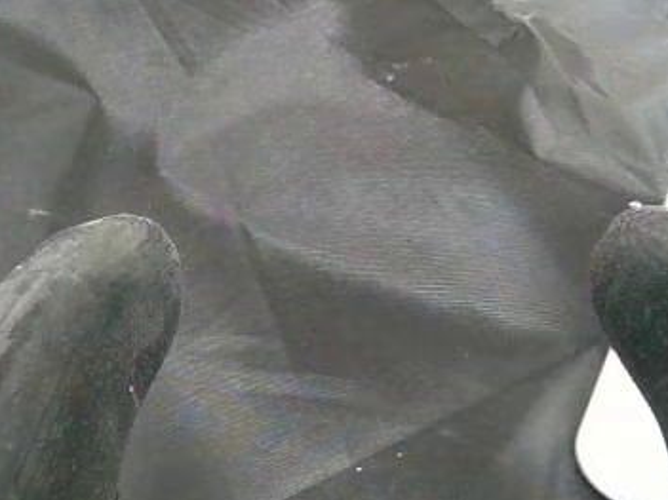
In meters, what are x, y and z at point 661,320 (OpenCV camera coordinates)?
(0.036, 0.008, 0.087)

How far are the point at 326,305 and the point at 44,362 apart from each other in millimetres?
96

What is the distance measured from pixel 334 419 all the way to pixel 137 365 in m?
0.07

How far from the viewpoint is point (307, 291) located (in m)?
0.16

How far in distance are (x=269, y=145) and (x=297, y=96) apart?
17mm

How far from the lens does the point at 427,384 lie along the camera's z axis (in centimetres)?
15.8

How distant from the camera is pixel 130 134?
0.18 m

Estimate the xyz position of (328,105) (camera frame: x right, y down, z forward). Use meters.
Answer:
(-0.001, -0.035, 0.187)

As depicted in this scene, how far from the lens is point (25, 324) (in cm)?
7.1

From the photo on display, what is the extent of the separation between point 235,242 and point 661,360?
9.8 centimetres

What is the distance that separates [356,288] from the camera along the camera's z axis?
16.2 centimetres

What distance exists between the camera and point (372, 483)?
0.489 ft

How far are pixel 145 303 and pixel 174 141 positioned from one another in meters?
0.10

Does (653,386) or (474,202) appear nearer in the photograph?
(653,386)

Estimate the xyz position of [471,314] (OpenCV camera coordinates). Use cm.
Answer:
(2.8, 1.3, 16.1)

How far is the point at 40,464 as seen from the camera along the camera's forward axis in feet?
0.21

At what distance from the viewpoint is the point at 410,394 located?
0.16 metres

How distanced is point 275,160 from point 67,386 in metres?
0.11

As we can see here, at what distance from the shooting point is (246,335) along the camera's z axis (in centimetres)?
16.0
